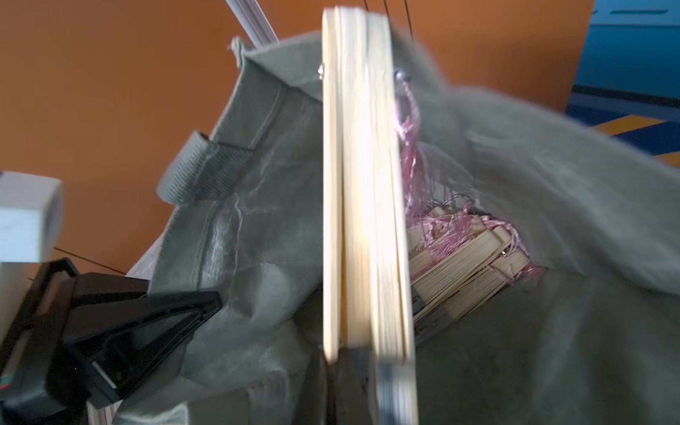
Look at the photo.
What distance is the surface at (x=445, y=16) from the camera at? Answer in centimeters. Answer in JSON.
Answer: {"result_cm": 35.6}
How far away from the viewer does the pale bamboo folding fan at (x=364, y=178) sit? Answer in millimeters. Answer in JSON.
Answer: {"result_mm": 91}
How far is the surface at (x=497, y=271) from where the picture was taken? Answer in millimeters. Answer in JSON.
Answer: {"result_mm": 316}
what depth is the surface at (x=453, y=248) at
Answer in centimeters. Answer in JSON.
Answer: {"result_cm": 32.6}
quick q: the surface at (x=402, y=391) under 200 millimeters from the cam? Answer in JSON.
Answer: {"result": true}
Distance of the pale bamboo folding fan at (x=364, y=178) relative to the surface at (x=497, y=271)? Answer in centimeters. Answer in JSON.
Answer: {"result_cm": 28.8}
